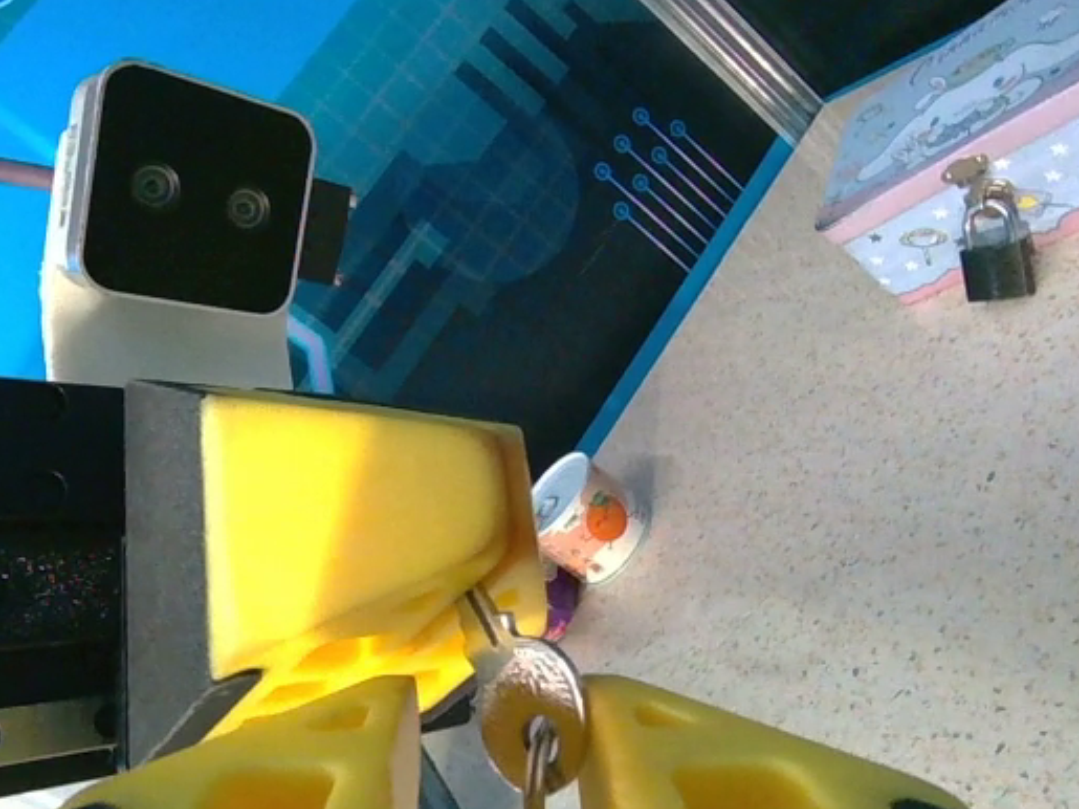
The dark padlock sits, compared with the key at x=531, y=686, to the right in the photo.
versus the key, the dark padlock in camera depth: farther
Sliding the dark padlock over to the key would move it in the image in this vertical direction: down.
